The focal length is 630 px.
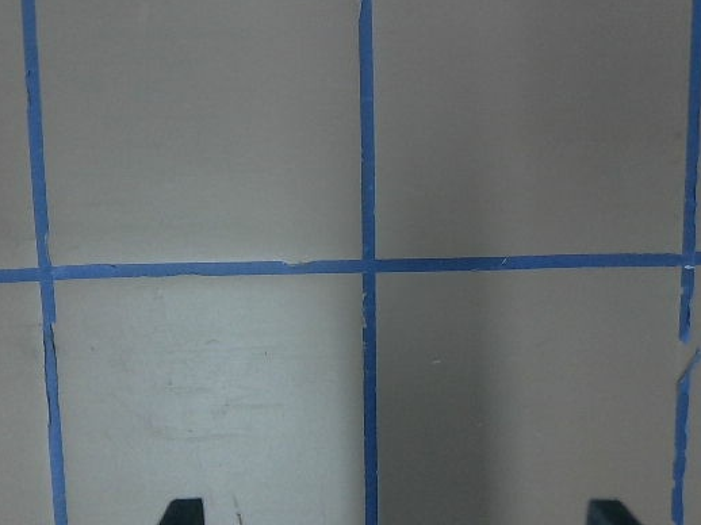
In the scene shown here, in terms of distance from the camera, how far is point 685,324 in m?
0.479

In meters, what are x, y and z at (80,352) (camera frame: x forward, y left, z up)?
(0.467, 0.203, -0.068)

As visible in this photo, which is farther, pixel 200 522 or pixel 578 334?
pixel 578 334

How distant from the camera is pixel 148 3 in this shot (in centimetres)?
45.3

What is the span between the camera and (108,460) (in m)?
0.472

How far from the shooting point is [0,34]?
0.451 meters

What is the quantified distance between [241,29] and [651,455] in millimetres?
446

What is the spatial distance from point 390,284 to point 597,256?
6.17 inches

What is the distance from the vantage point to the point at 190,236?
0.464m

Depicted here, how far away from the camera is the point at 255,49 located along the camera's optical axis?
457mm

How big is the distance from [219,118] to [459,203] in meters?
0.186

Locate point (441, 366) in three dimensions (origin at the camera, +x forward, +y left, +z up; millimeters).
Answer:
(475, -69, -79)

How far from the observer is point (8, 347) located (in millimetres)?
465

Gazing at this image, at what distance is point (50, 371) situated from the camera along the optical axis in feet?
1.532

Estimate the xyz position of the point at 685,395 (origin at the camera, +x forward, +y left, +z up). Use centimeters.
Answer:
(48.2, -25.8, -10.3)

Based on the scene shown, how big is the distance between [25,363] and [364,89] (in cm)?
32.5

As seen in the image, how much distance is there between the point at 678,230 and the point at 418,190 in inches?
7.78

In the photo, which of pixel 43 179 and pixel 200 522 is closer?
pixel 200 522

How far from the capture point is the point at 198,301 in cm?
46.7

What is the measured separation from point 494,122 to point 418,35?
0.272 feet
